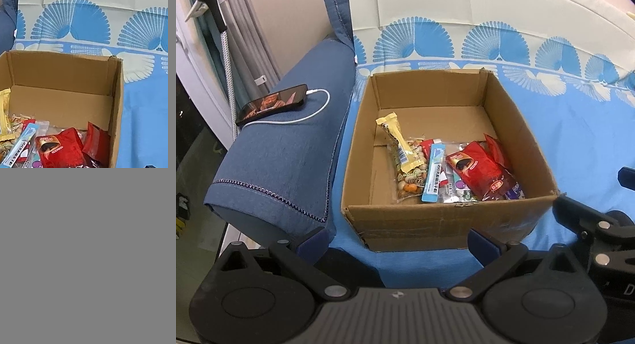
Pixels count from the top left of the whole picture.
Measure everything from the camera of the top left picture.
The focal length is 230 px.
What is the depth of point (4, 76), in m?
0.54
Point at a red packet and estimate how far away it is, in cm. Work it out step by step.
Pixel: (65, 156)
Endpoints: (42, 167), (85, 153)
Size in the image = √((85 - 42)² + (167 - 153)²) = 45 px
Physical size ≈ 7.2 cm
Distance = focal length × physical size / size in the image = 230 × 7.2 / 45 = 36.8 cm
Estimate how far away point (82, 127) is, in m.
0.46
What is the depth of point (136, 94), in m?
0.58
